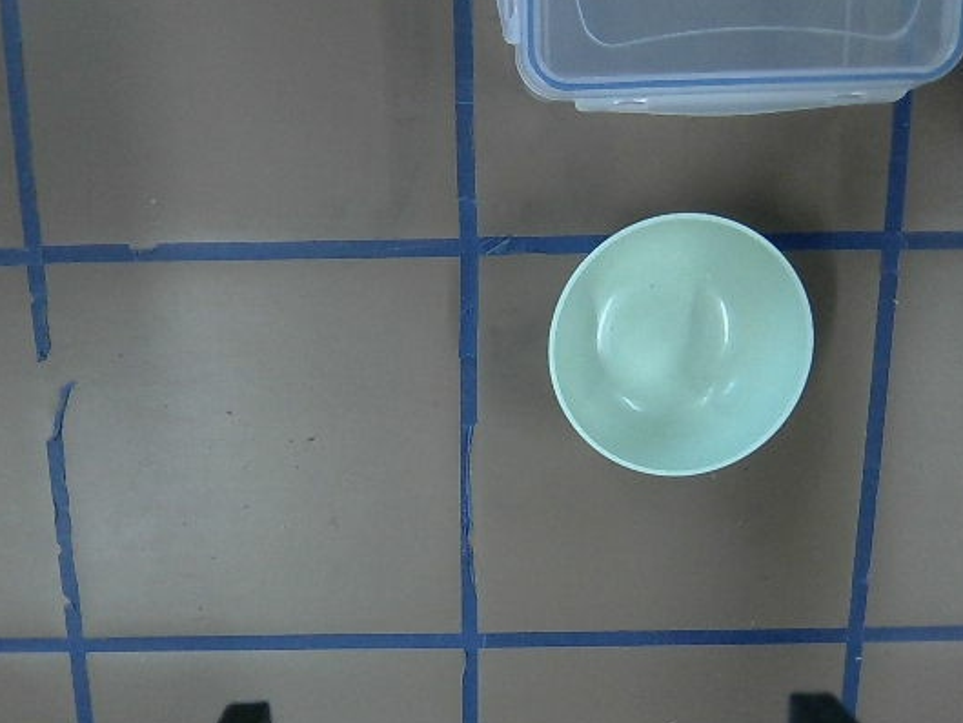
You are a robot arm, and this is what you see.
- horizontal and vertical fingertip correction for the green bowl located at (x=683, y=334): Right 0.109 metres, up 0.070 metres
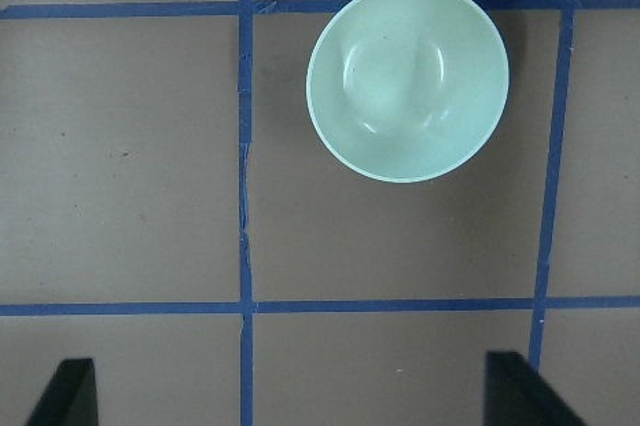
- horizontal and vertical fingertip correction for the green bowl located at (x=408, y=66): Right 0.110 metres, up 0.080 metres
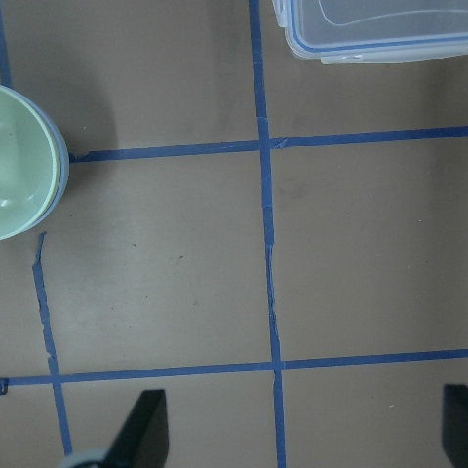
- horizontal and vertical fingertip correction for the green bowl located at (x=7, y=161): Left 0.269 metres, up 0.100 metres
